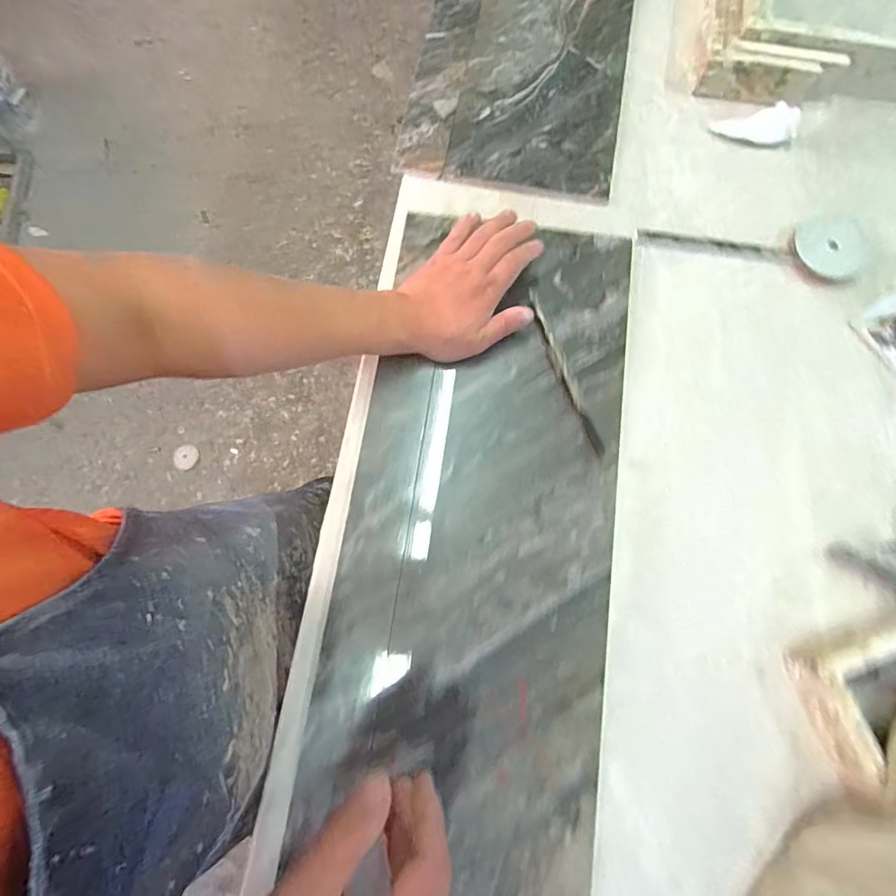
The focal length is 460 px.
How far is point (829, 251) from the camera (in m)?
0.492
